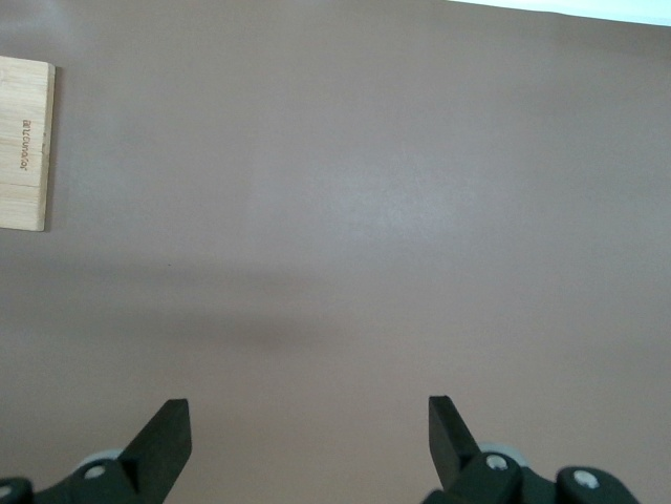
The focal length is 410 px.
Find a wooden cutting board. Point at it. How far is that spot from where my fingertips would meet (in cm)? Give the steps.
Where the fingertips would meet: pixel (311, 401), depth ≈ 16.4 cm
Wooden cutting board: pixel (26, 81), depth ≈ 56.2 cm
Forward = object depth − fingertip depth = 56.2 − 16.4 = 39.8 cm
Right of the fingertips ≈ -42.4 cm
Down from the fingertips ≈ -30.0 cm
Straight-line distance = √(forward² + right² + down²) = √(39.8² + (-42.4)² + (-30.0)²) = 65.4 cm
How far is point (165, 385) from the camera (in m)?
0.603
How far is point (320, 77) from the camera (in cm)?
59.4
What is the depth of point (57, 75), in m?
0.580
